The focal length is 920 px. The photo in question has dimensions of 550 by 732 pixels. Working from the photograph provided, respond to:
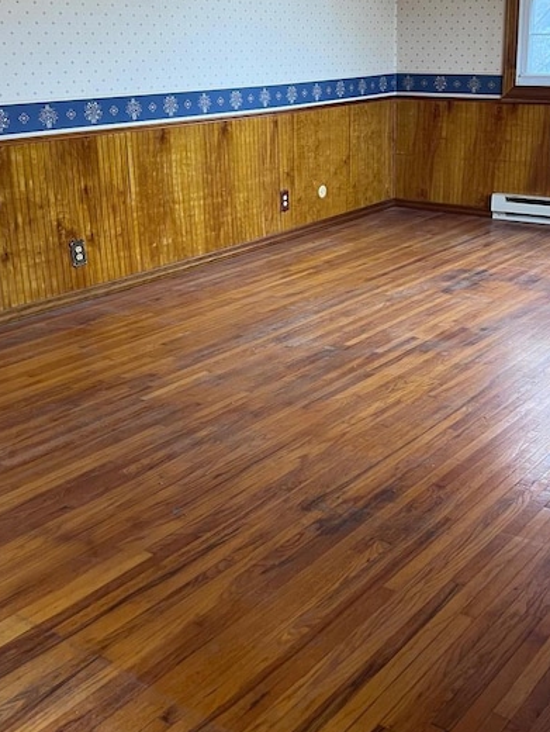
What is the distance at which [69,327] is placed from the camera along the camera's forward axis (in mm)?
4593

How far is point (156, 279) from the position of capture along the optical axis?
5402 millimetres

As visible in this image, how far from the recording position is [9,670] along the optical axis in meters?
2.14

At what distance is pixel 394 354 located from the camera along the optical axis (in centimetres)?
404

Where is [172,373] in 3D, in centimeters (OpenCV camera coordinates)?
(-43, 3, 391)

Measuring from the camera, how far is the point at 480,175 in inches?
268

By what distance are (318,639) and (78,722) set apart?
22.1 inches

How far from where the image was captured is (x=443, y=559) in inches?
97.9

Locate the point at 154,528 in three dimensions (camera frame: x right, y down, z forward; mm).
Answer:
(-346, 465, 2699)

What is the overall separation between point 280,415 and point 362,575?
109cm

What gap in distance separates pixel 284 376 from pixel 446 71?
4.00 meters

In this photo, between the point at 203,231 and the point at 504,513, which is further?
the point at 203,231

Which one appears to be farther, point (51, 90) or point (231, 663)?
point (51, 90)

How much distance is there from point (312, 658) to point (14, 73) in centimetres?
340

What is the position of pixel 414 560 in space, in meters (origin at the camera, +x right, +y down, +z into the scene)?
(0.37, 0.52, 2.48)

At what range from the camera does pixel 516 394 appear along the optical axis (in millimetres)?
3548

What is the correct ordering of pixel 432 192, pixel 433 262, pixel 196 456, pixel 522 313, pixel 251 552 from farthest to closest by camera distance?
pixel 432 192 > pixel 433 262 > pixel 522 313 > pixel 196 456 > pixel 251 552

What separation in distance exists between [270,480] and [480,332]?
1.73 metres

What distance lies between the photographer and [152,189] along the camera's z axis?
526 cm

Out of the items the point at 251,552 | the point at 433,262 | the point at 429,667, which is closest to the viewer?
the point at 429,667

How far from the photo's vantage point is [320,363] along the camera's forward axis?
396cm

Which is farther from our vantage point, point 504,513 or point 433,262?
point 433,262

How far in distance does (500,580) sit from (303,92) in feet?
15.0
